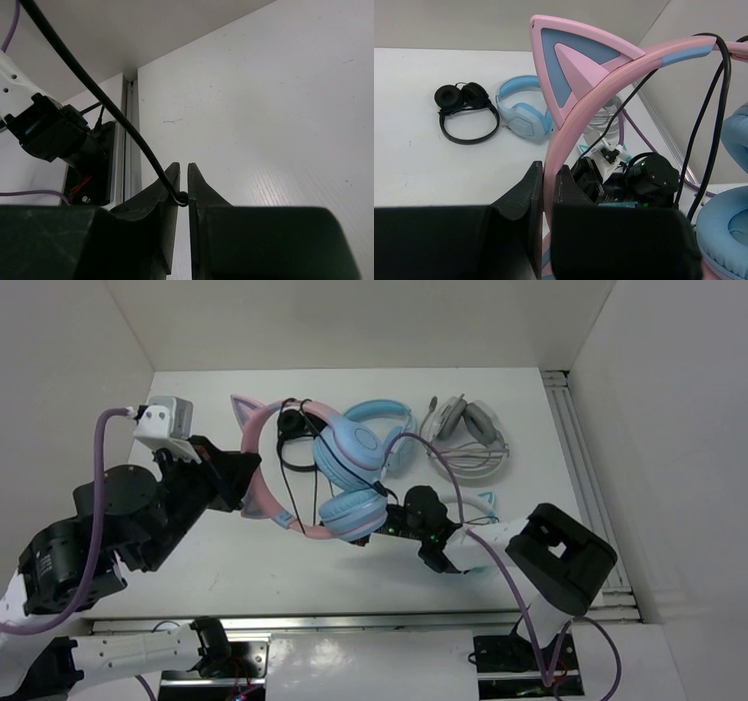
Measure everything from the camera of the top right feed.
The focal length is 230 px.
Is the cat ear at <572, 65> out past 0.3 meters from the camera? nope
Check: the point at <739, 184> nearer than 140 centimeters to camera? yep
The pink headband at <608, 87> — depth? 10.5 centimeters
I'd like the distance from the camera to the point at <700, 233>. 16.8 centimeters
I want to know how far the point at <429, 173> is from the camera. 52.2 centimeters
